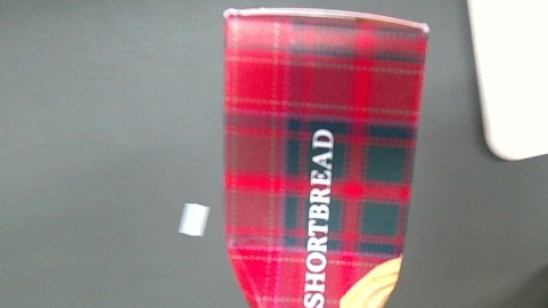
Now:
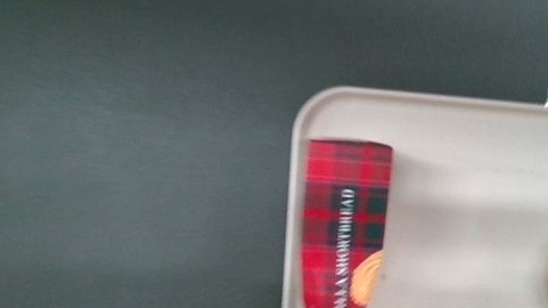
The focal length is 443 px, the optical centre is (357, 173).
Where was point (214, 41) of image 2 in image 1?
out of view
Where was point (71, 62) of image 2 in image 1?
out of view
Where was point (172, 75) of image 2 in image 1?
out of view
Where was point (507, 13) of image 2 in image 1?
out of view
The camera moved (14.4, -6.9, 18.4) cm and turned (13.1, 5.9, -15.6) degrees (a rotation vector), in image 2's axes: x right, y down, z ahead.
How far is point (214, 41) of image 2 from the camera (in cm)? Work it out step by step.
Match in image 1: out of view, so can't triangulate
Depth by eye ≈ 30.0 cm
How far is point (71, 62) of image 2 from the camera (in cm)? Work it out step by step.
Match in image 1: out of view, so can't triangulate
Depth by eye ≈ 28.9 cm
